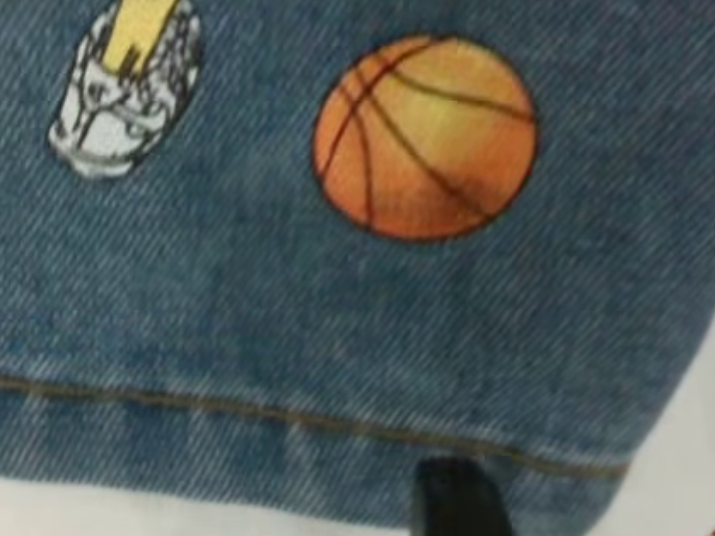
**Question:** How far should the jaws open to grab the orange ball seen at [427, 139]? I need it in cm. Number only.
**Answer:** 2.9

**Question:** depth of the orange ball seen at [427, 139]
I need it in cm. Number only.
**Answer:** 13.6

